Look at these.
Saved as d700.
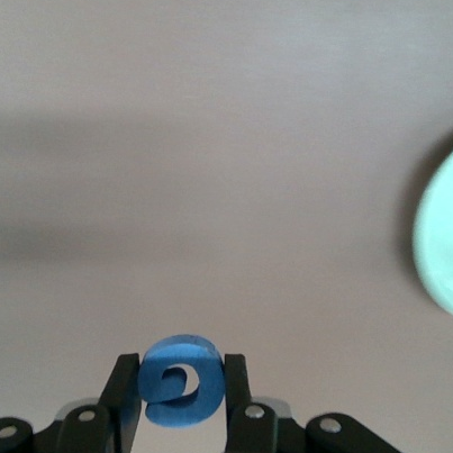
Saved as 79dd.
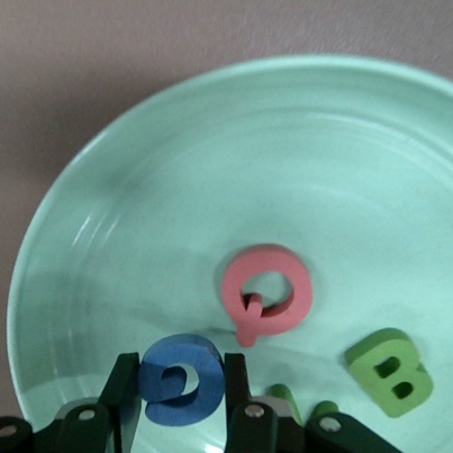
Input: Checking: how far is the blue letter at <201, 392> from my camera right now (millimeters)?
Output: 147
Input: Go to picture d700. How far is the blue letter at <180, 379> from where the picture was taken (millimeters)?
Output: 147
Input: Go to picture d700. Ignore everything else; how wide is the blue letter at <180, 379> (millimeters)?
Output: 29
